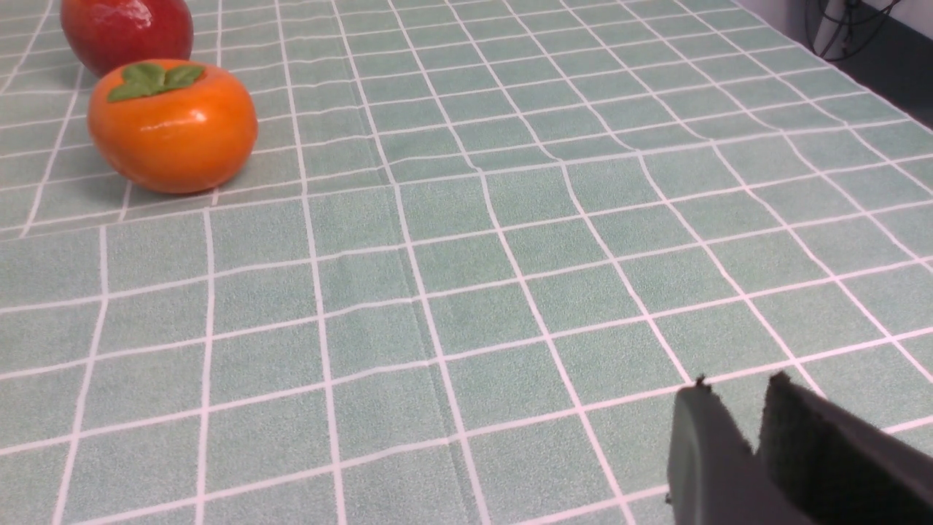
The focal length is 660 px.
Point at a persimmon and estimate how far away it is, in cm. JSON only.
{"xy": [173, 125], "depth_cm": 33.3}
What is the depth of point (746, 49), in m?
0.495
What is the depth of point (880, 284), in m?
0.308
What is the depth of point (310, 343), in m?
0.287
